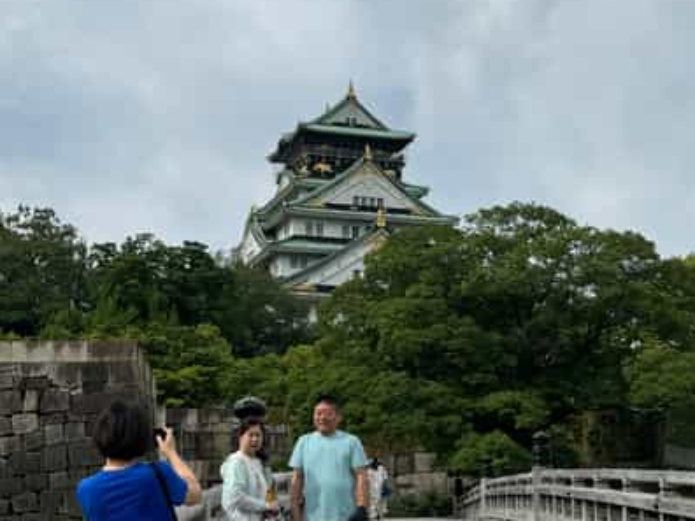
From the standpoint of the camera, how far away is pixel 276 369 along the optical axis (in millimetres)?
30470

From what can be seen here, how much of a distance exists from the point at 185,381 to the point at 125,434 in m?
24.9

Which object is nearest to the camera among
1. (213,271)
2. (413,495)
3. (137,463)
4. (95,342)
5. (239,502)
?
(137,463)

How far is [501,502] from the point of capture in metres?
19.7

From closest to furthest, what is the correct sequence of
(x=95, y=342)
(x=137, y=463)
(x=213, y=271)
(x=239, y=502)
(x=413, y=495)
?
(x=137, y=463) → (x=239, y=502) → (x=95, y=342) → (x=413, y=495) → (x=213, y=271)

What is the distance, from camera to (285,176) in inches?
2691

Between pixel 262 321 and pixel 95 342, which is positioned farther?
pixel 262 321

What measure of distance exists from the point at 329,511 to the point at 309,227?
52.4 meters

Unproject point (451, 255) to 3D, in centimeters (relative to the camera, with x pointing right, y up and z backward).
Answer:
(248, 12, -2350)

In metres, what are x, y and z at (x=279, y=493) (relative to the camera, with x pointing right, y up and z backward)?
(-0.81, -2.78, -11.63)

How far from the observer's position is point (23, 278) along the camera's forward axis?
1465 inches

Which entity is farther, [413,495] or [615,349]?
[413,495]

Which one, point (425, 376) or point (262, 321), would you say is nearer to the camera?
point (425, 376)

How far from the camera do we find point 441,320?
74.2 feet

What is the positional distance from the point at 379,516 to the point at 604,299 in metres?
7.19

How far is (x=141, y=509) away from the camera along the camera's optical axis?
124 inches

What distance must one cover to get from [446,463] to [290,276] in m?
29.4

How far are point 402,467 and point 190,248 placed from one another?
44.5 ft

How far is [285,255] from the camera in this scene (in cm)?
5730

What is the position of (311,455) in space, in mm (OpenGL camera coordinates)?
(-220, -1190, -5973)

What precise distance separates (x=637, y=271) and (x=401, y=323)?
18.0 feet

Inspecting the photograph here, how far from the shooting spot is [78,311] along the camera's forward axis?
33.6m

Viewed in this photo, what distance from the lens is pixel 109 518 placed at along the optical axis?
3121 millimetres
